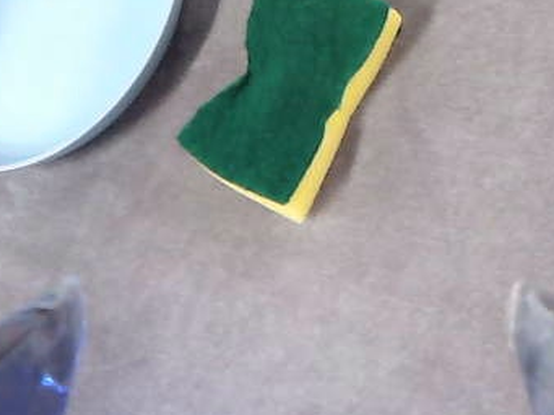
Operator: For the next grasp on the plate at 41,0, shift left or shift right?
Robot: Left.
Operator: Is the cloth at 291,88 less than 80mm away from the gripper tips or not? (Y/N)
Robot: N.
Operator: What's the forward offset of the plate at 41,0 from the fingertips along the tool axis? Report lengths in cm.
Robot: Approx. 33cm.
